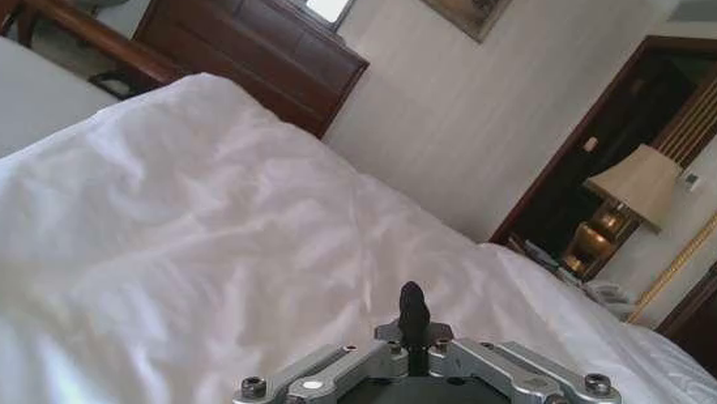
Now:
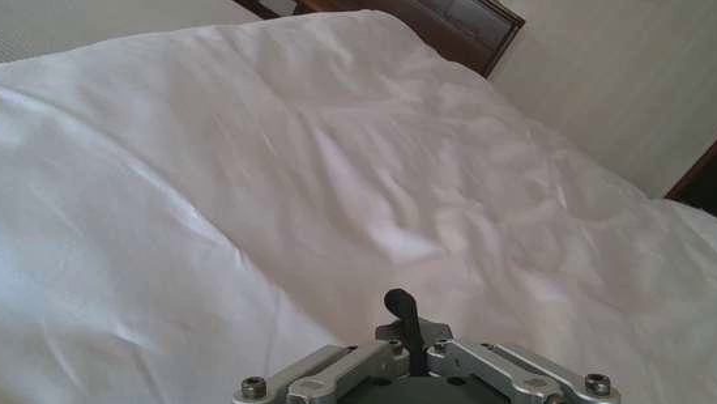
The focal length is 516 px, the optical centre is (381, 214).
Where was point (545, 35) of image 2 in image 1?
[390, 75]
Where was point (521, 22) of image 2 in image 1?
[366, 64]
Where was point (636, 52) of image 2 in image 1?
[472, 93]
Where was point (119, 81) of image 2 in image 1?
out of view
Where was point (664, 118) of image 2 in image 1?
[498, 151]
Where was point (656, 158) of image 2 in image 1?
[493, 188]
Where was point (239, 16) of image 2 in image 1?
[44, 76]
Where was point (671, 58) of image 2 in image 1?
[501, 98]
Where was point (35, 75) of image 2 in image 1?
out of view
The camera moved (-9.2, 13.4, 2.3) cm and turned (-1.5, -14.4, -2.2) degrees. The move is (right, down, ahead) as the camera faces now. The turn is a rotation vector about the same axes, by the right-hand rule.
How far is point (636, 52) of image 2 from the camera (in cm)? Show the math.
Match in image 1: (472, 93)
Lens distortion: small
Without the rotation = (472, 93) rotated by (1.5, 14.4, 2.2) degrees = (622, 74)
Parallax in y = 74 - 52 = 22 px
Pixels from centre = 74 - 214 = -140 px
Depth = (focal length * move down - pixels from centre * move ahead) / parallax = (516 * 13.4 - (-140) * 2.3) / 22 = (6914.4 - (-322)) / 22 = 7236.4 / 22 = 328.9 cm
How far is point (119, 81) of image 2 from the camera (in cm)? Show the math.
Match in image 1: out of view, so can't triangulate
Depth by eye ≈ 26.2 cm
